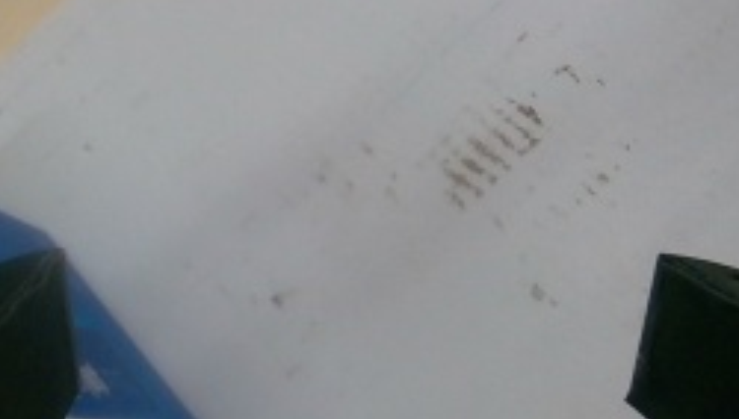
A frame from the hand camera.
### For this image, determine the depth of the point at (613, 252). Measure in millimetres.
368 millimetres

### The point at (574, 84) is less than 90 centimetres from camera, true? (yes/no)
yes

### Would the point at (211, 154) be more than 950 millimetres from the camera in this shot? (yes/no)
no

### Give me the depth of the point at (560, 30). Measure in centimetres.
39.9 centimetres

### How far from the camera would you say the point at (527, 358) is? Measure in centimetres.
35.5 centimetres

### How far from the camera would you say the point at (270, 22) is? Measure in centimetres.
40.4 centimetres

